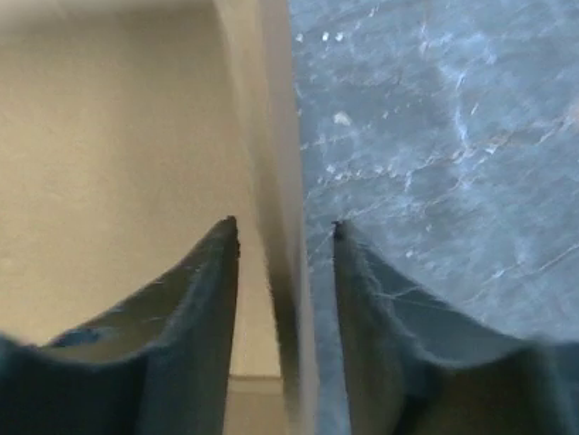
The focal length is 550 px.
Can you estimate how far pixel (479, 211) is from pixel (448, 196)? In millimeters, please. 16
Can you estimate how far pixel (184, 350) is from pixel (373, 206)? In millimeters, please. 207
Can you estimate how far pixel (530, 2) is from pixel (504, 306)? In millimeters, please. 160
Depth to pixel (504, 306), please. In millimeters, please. 258
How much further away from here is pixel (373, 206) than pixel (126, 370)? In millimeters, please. 224
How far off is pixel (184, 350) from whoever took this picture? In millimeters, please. 70
